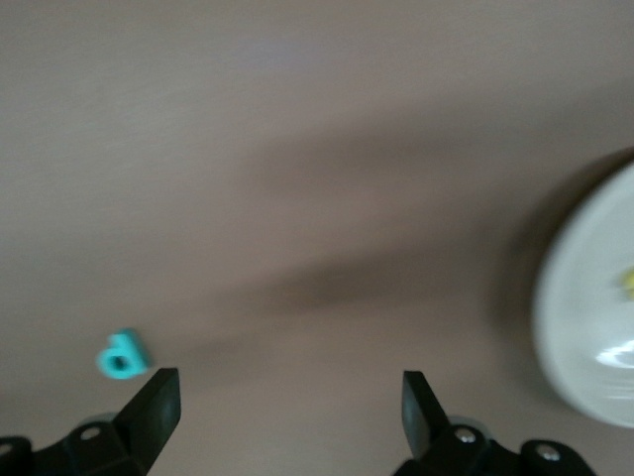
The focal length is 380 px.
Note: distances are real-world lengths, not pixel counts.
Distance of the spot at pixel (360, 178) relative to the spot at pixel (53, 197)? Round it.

18 centimetres

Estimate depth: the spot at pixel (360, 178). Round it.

23 centimetres

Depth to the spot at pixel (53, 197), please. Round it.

22 centimetres

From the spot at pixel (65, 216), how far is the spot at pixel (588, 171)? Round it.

31 centimetres

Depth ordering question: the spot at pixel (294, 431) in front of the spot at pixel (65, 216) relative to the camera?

no

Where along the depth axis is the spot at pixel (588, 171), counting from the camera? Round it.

23 centimetres

